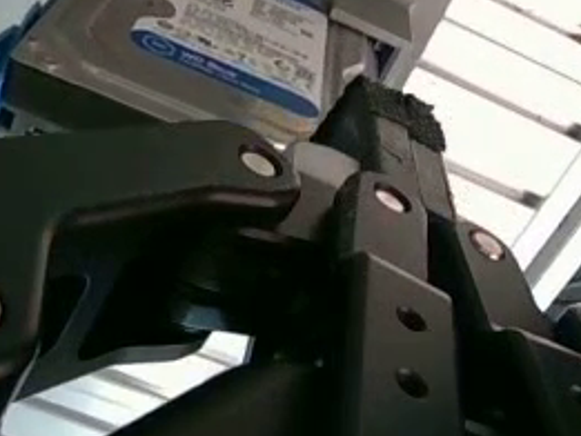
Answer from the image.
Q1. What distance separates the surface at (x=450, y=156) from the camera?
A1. ~40.4 cm

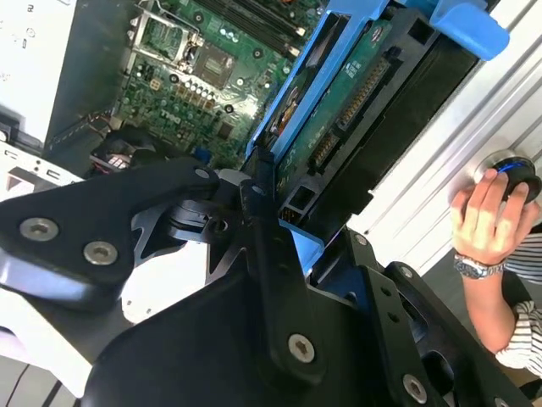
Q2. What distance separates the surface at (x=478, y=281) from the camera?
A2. ~54.3 cm

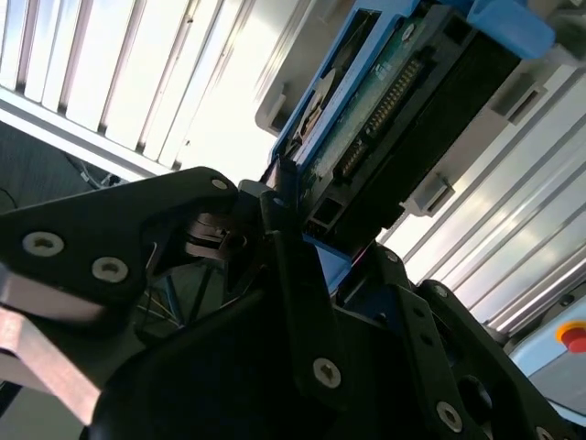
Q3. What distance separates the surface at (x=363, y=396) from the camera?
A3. ~7.4 cm

